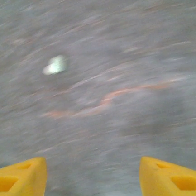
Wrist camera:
**How far is the earbud near (54, 65) away from the spot at (107, 188) (cm)?**
16.7

**How far is the spot at (164, 97) away from the spot at (135, 159) (cm)?**
7.6

**How far is the spot at (63, 44) away from the spot at (50, 168) (cm)?**
17.1

**How far is the spot at (60, 78) away from the spot at (110, 186) (cm)?**
15.0

**How far is the earbud near (54, 65) from where the picture was taken (cm)?**
22.9

**What distance separates the spot at (164, 97) from the camera (cm)?**
19.1

